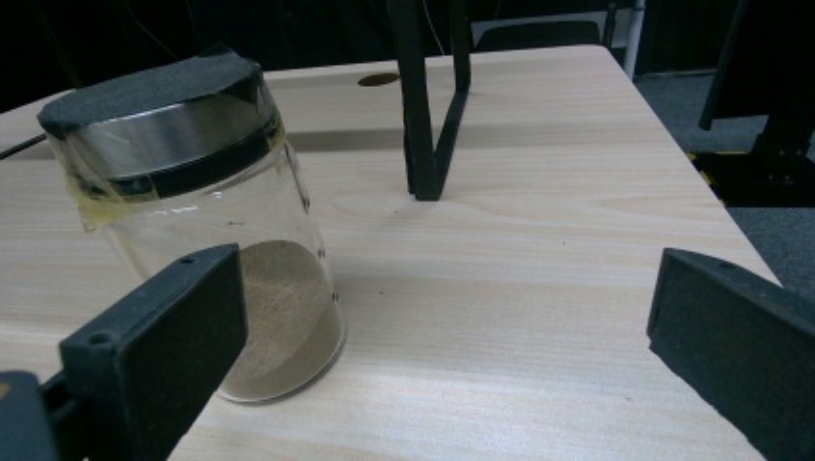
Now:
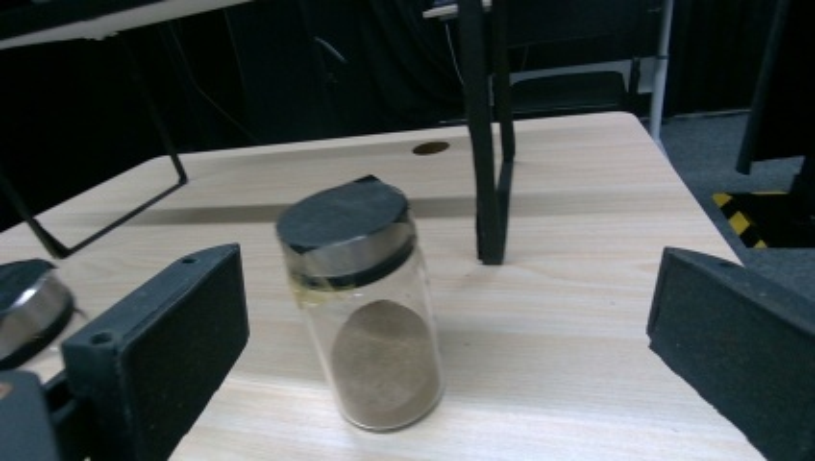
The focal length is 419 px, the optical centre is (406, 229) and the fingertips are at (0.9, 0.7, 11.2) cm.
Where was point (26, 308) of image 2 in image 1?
out of view
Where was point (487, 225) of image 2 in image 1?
[418, 152]
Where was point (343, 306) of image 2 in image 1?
[157, 229]
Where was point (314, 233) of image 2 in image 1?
[91, 108]
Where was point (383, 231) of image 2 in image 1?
[199, 107]
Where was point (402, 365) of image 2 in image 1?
[282, 317]
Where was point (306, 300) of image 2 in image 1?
[91, 217]
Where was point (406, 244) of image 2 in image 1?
[251, 137]
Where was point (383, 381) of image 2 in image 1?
[255, 338]
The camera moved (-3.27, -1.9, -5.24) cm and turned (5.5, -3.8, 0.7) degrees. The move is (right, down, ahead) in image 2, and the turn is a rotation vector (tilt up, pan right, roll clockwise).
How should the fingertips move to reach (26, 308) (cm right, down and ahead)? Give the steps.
Match in image 1: out of view, so can't triangulate
Depth by eye ≈ 15.3 cm
Right of the camera = (x - centre x) · depth / focal length = (26 - 406) · 15.3 / 419 = -13.9 cm
Down from the camera = (y - centre y) · depth / focal length = (308 - 229) · 15.3 / 419 = 2.9 cm
From the fingertips = (right, down, depth) - fingertips = (-13.9, 2.9, 15.3) - (0.9, 0.7, 11.2) = (-14.8, 2.2, 4.1) cm
Between the fingers? no
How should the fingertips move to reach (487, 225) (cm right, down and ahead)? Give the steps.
Match in image 1: (418, 152)
Lens distortion: small
Without the rotation = (418, 152) rotated by (-5.5, 3.8, -0.7) degrees = (445, 192)
Shift in x = 445 - 487 = -42 px
Pixels from centre = 445 - 406 = 39 px
Depth = (focal length · move right - pixels from centre · move ahead) / shift = (419 · (-3.27) - 39 · (-5.24)) / (-42) = (-1370.13 - (-204.36)) / (-42) = -1165.77 / (-42) = 27.8 cm
Right of the camera = (x - centre x) · depth / focal length = (487 - 406) · 27.8 / 419 = 5.4 cm
Down from the camera = (y - centre y) · depth / focal length = (225 - 229) · 27.8 / 419 = -0.3 cm
From the fingertips = (right, down, depth) - fingertips = (5.4, -0.3, 27.8) - (0.9, 0.7, 11.2) = (4.5, -1.0, 16.6) cm
Between the fingers? no
